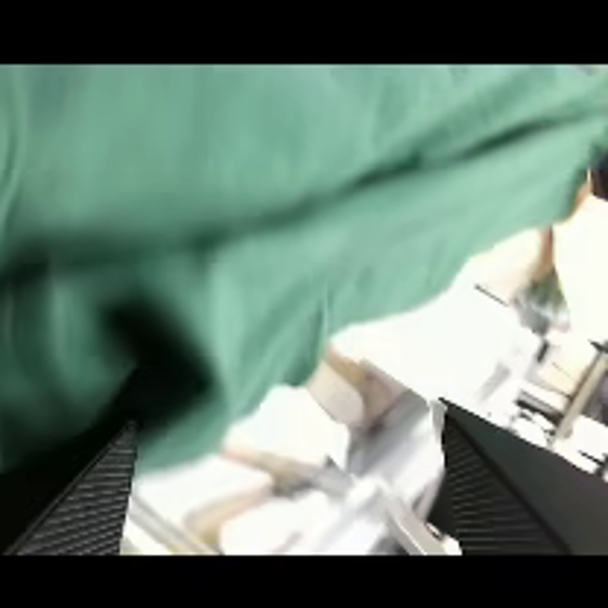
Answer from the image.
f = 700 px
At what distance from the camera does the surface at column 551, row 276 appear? 898 mm or so.
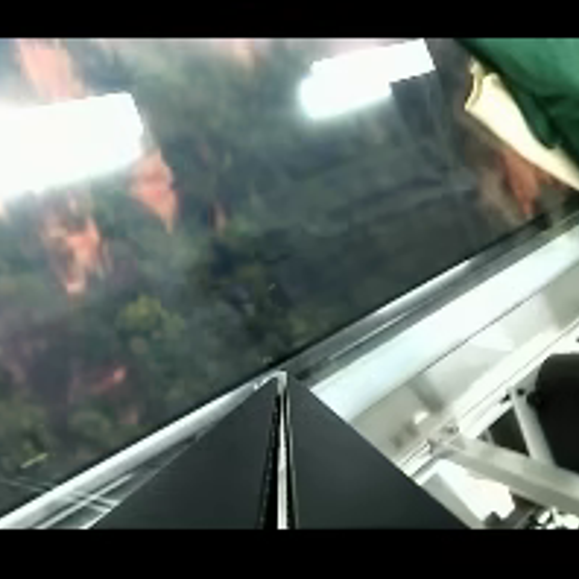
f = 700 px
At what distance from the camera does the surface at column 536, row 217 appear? 770 mm or so.
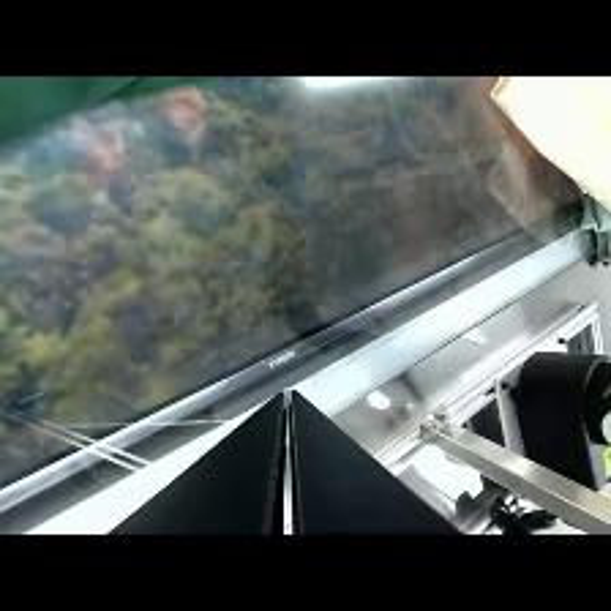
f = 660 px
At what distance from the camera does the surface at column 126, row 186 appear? 421 mm or so.
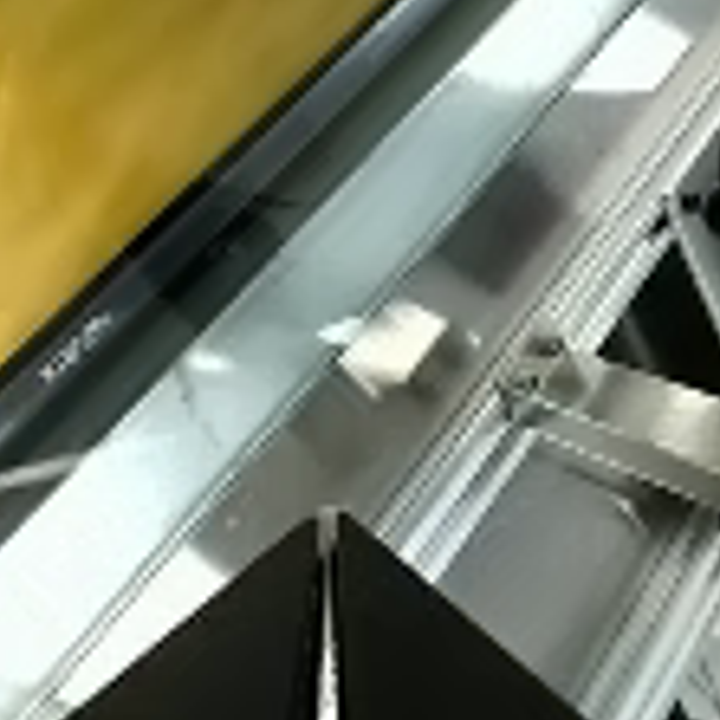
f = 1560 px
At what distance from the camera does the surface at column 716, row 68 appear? 648 mm or so.
